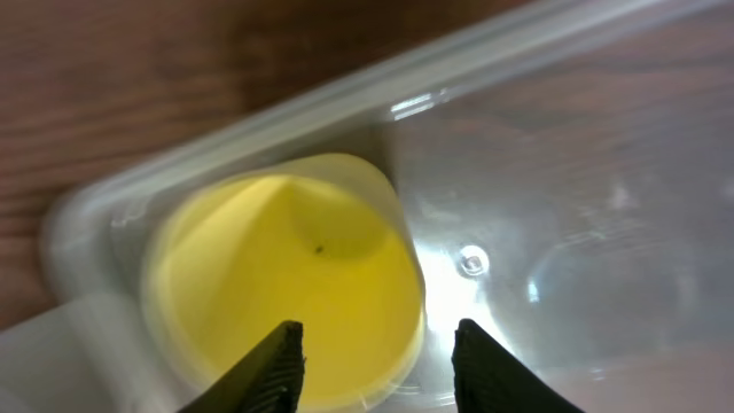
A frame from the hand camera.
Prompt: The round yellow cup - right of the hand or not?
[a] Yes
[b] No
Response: [b] No

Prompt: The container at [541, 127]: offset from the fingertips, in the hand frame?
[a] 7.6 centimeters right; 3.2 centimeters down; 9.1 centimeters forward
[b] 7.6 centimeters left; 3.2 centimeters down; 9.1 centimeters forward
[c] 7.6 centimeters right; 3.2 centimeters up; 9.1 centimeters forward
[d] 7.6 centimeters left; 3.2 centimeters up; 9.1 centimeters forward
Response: [c] 7.6 centimeters right; 3.2 centimeters up; 9.1 centimeters forward

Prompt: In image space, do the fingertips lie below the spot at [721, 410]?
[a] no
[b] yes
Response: [a] no

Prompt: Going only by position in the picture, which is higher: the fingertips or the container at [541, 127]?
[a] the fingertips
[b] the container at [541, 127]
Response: [b] the container at [541, 127]

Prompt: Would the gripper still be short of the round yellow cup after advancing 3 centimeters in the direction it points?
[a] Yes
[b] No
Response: [a] Yes

